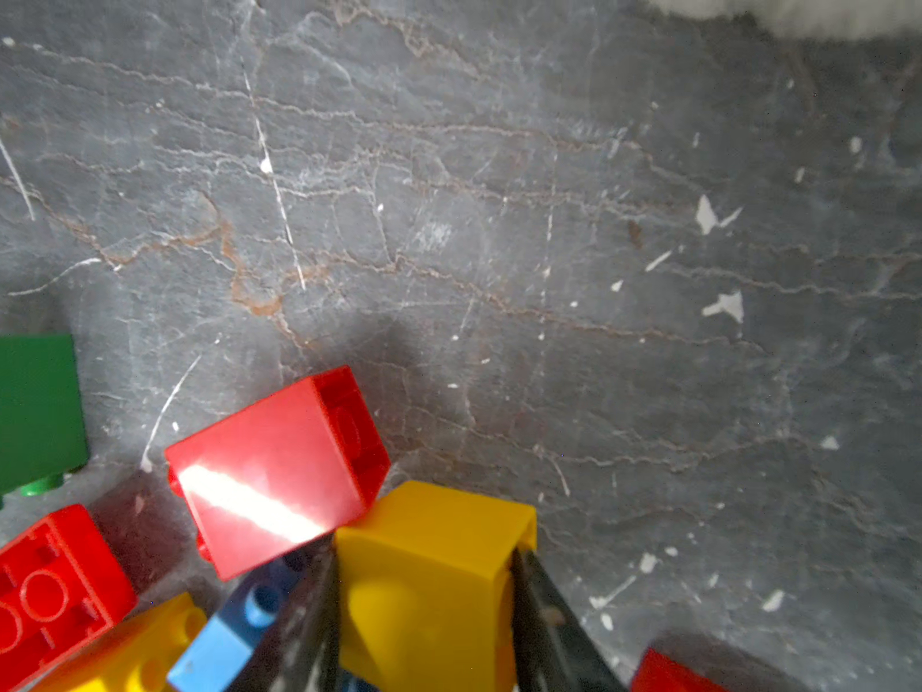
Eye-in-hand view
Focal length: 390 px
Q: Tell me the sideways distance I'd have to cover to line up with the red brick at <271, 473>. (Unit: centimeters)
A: 3.7cm left
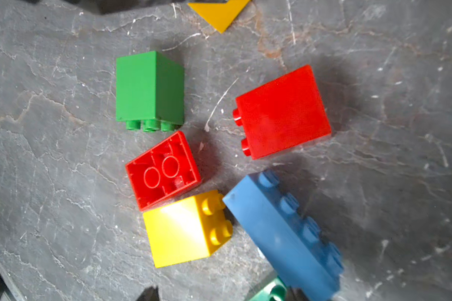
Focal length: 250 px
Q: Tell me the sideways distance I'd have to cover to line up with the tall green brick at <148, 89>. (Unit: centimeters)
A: 4.8cm left
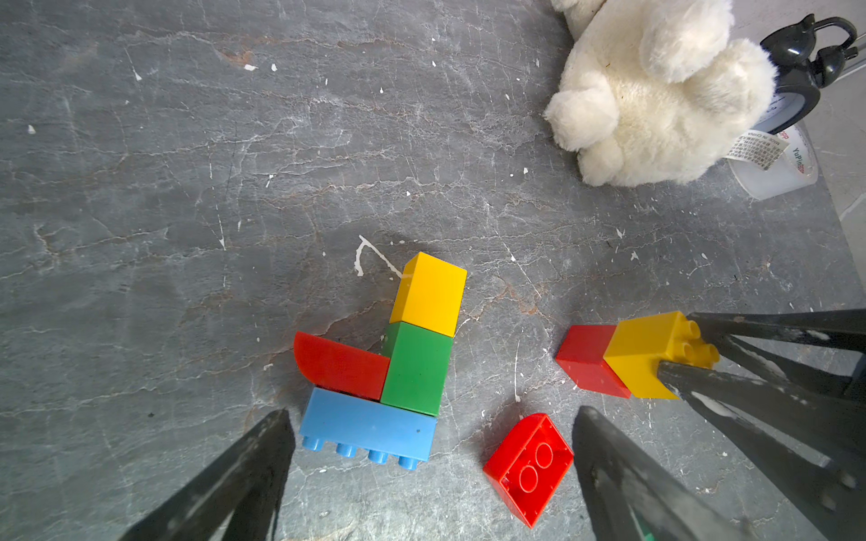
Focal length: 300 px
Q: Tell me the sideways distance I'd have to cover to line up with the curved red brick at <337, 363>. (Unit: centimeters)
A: 4.6cm left
